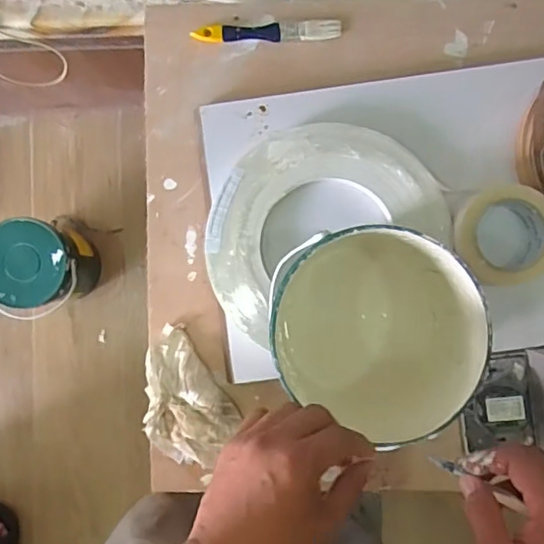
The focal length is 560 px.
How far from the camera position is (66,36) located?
0.841 metres

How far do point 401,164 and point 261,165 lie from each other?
0.161 m

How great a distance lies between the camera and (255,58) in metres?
0.691

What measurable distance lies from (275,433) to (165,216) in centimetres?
40.2

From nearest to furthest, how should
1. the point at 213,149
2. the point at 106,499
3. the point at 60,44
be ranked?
the point at 213,149 → the point at 60,44 → the point at 106,499

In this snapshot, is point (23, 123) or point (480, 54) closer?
point (480, 54)

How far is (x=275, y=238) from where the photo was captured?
0.655 metres

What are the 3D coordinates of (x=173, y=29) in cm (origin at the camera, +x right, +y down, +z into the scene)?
(-12.3, -30.2, 69.2)

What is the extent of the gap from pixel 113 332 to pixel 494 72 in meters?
0.945

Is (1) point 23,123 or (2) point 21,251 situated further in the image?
(1) point 23,123

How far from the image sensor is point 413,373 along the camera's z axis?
0.591m

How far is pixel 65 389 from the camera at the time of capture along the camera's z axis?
4.112 feet

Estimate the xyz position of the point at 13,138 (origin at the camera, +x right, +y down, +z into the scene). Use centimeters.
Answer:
(-58.6, -30.3, 125.9)

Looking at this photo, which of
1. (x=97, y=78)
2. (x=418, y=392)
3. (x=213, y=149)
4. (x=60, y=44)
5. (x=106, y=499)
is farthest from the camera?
(x=106, y=499)

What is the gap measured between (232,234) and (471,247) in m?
0.266

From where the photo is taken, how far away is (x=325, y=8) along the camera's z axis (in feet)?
2.236

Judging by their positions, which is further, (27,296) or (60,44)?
(27,296)

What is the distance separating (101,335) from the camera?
124.7 centimetres

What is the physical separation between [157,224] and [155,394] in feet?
0.687

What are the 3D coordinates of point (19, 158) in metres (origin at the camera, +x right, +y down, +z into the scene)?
(-0.574, -0.257, 1.262)

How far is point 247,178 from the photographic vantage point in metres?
0.646

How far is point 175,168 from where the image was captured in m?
0.697

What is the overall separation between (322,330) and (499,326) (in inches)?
8.86
